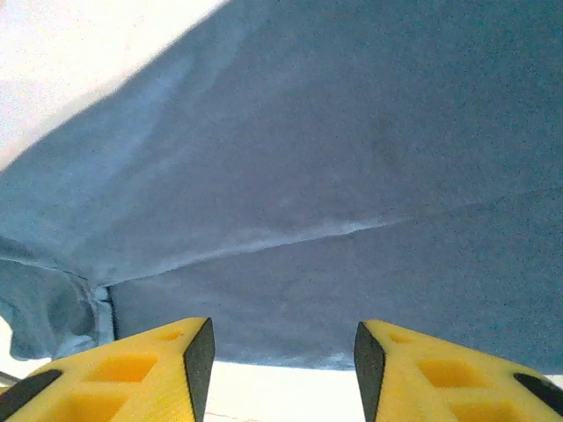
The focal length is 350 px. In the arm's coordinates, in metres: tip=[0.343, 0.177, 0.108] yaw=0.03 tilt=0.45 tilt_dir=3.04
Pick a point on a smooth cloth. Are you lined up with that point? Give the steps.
Smooth cloth: at (334, 175)
Spot straight below the gripper: (364, 213)
Gap right in the image ≈ -0.016 m
Gap up in the image ≈ 0.018 m
Image right, in the arm's axes = (cos(yaw), sin(yaw)) = (cos(0.03), sin(0.03)) = (1.000, 0.030)
Image up, in the arm's axes = (-sin(yaw), cos(yaw)) = (-0.030, 1.000)
Move = gap right * image right + gap up * image up = -0.016 * (1.000, 0.030) + 0.018 * (-0.030, 1.000) = (-0.017, 0.018) m
Goal = tip + move = (0.343, 0.177) + (-0.017, 0.018) = (0.326, 0.195) m
Distance to move = sqrt((-0.017)^2 + 0.018^2) = 0.025 m
Lined up (within 0.02 m)? 0.025 >= 0.02, so no
